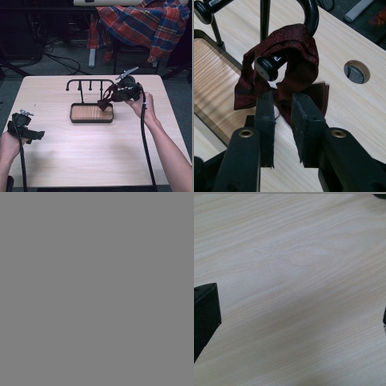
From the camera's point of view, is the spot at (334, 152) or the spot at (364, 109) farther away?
the spot at (364, 109)
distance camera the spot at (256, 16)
33.7cm
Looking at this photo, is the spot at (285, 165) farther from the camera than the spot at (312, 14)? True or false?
true
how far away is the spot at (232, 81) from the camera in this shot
26.7cm
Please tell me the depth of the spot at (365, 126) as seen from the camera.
29.4cm
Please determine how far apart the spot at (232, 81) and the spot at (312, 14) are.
19.4cm
